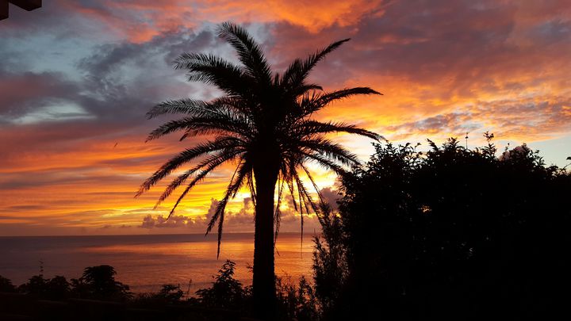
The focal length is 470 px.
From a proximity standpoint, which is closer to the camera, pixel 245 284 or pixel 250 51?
pixel 250 51

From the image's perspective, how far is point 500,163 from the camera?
13008 millimetres

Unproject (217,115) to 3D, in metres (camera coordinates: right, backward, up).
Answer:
(-2.16, -15.02, 1.44)

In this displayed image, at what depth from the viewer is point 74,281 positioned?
16.0 m

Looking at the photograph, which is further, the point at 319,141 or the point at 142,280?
the point at 142,280

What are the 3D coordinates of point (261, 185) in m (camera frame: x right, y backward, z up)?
(-0.75, -14.62, -0.76)

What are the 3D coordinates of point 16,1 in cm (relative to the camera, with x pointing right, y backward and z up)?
(-308, -540, 183)

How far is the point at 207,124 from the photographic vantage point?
592 inches

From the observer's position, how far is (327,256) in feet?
52.1

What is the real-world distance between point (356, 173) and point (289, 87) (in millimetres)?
3504

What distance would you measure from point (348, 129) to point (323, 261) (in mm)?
4523

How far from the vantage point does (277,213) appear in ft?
55.4

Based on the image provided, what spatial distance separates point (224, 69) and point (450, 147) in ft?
23.2

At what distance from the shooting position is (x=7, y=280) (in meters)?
15.2

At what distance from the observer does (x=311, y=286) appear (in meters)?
16.1

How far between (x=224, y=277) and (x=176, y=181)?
143 inches

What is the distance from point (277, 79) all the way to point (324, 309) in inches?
290

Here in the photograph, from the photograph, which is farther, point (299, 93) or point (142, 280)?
point (142, 280)

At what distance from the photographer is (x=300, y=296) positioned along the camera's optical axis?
1555 cm

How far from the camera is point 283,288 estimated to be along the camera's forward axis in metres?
16.5

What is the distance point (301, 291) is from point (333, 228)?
7.67ft
